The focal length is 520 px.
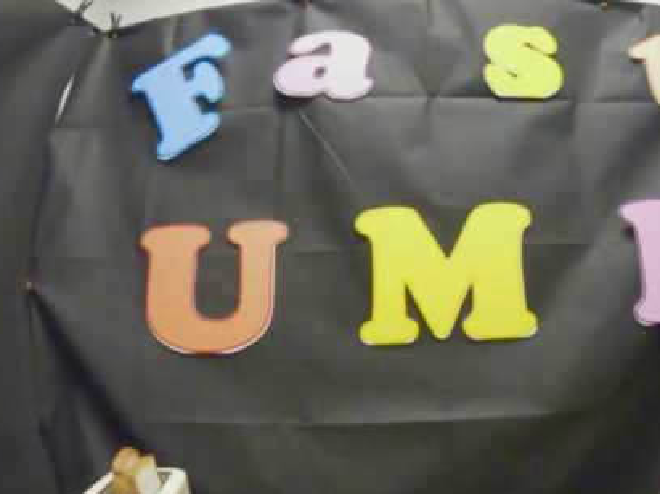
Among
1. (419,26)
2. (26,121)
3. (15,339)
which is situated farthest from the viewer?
(419,26)

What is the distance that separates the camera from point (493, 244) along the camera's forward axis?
40.02 inches

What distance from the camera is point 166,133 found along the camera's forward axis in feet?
3.653

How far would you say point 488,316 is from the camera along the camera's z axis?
3.227 ft

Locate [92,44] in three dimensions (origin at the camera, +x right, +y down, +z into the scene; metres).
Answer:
(-0.649, -0.630, 1.154)

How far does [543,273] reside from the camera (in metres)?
0.991

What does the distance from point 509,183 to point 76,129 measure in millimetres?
984

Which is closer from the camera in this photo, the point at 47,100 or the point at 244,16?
the point at 47,100

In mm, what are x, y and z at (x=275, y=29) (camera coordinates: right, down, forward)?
(-159, -622, 1176)

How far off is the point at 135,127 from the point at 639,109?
117.8 cm

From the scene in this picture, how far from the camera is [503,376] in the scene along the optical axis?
3.105ft

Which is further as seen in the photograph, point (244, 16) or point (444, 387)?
point (244, 16)

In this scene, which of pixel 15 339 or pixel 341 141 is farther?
pixel 341 141

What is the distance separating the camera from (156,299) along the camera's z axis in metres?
1.023

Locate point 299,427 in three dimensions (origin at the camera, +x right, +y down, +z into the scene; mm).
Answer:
(-70, 400, 959)

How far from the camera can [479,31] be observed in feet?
3.718

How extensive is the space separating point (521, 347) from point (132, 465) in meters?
0.755

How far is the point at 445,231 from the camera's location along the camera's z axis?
103.3cm

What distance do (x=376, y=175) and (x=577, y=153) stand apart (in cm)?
45.0

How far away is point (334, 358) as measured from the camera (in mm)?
991

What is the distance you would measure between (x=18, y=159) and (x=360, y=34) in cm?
84.0

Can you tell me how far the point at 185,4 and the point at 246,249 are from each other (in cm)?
84.5

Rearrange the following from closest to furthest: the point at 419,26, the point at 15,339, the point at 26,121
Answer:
1. the point at 15,339
2. the point at 26,121
3. the point at 419,26
